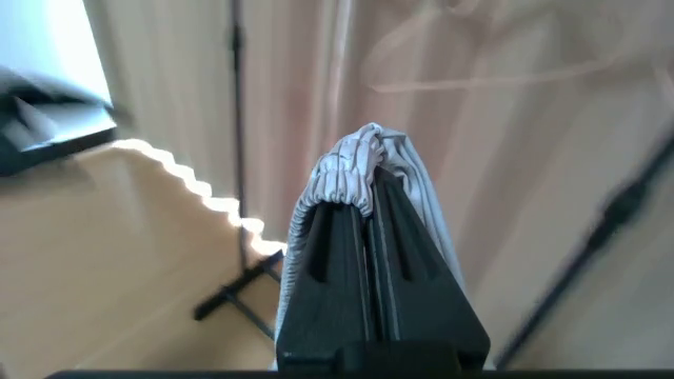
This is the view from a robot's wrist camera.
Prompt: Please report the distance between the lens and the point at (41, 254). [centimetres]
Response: 116.0 centimetres

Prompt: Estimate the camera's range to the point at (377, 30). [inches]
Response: 25.6 inches

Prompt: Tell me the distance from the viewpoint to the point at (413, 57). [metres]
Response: 0.646 metres

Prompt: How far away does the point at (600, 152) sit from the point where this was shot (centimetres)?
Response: 56.2 centimetres

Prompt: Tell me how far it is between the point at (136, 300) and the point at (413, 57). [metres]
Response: 1.047 metres

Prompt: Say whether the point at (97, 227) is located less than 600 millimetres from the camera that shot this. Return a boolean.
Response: false

